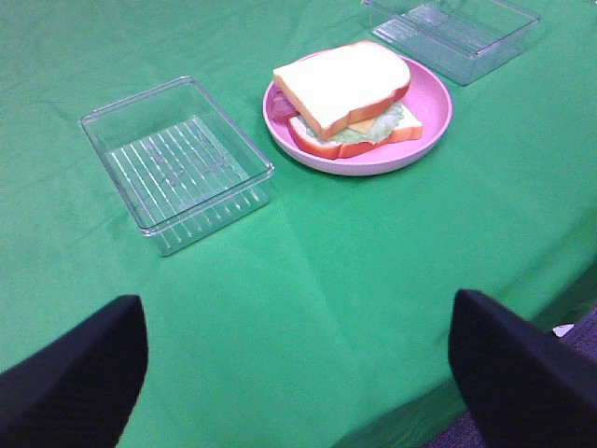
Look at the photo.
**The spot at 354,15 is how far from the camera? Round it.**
0.71 m

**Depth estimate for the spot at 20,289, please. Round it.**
0.42 m

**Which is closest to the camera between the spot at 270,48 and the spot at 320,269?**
the spot at 320,269

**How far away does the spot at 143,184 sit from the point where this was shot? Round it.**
0.49 m

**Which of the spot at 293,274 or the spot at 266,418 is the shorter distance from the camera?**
the spot at 266,418

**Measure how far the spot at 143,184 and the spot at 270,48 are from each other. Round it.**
0.29 m

